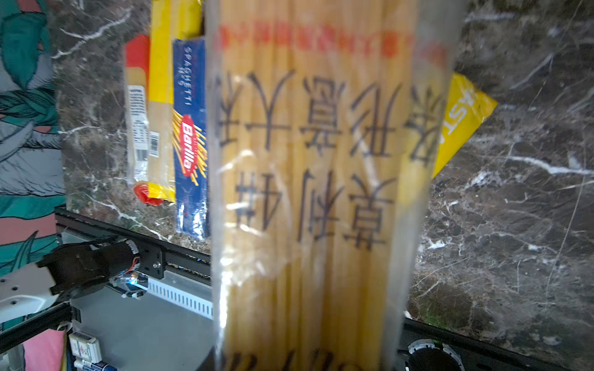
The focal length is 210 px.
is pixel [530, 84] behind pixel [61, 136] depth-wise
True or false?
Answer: false
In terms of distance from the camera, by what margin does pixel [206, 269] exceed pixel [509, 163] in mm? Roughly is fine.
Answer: 181
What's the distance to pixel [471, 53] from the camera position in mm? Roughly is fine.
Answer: 238
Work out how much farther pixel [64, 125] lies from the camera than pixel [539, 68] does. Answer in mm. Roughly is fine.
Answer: 292
